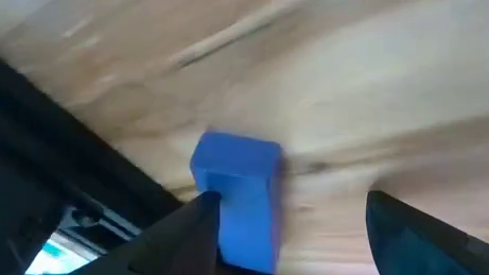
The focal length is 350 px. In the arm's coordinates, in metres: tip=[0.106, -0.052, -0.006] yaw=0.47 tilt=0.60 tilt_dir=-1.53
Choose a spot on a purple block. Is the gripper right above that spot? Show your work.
Purple block: at (240, 204)
Where the gripper would land: (302, 186)
Error right in the image ~ -0.017 m
Error up in the image ~ 0.005 m (measured in the arm's xy plane; from this camera angle, the point appears below the landing spot)
Image right, in the arm's axes = (cos(yaw), sin(yaw)) = (cos(0.47), sin(0.47)) = (0.892, 0.453)
Image up, in the arm's axes = (-sin(yaw), cos(yaw)) = (-0.453, 0.892)
Move = error right * image right + error up * image up = -0.017 * (0.892, 0.453) + 0.005 * (-0.453, 0.892) = (-0.017, -0.003) m
Goal = tip + move = (0.106, -0.052) + (-0.017, -0.003) = (0.089, -0.055) m
Length of the move = sqrt((-0.017)**2 + (-0.003)**2) = 0.017 m
Lined up (within 0.02 m)? 0.017 < 0.02, so yes
